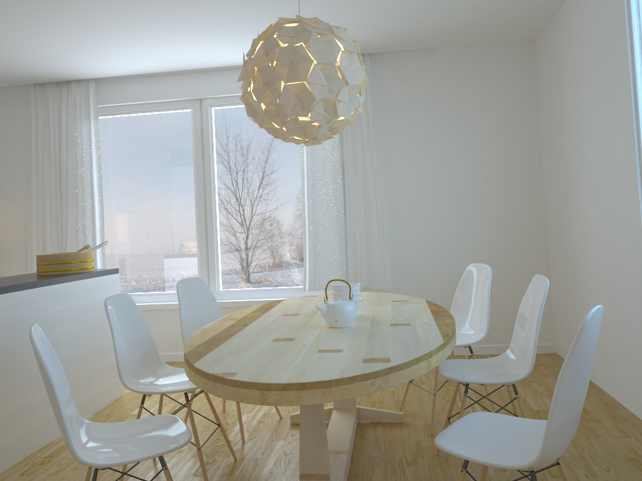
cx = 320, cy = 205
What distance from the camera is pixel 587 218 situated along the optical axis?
149 inches

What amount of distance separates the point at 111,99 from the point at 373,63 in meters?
2.53

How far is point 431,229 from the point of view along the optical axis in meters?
4.92

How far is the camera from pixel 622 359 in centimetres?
333

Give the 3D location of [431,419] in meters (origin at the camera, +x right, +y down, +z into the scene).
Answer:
(0.61, 1.19, 3.08)

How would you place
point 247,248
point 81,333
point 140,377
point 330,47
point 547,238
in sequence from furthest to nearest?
point 247,248 > point 547,238 > point 81,333 > point 140,377 > point 330,47

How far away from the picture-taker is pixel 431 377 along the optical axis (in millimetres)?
4198

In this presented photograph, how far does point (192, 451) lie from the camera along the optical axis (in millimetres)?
3004

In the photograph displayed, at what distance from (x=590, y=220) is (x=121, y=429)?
314 cm

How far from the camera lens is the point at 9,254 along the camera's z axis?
5.42 m

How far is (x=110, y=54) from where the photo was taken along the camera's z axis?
4.60 metres

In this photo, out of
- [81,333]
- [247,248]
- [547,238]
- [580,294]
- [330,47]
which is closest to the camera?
[330,47]

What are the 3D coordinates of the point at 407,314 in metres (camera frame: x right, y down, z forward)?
(0.42, 0.53, 2.73)

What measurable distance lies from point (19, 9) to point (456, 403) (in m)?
3.82

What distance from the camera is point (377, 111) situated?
197 inches

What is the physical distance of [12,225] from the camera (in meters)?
5.42

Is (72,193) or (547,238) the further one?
(72,193)

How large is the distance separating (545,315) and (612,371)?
1.27 metres

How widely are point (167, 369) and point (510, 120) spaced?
3543 mm

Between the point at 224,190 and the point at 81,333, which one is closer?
the point at 81,333

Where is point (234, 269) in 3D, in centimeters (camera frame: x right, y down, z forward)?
(-82, 60, 523)

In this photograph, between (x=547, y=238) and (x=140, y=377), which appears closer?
(x=140, y=377)

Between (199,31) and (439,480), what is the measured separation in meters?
3.39
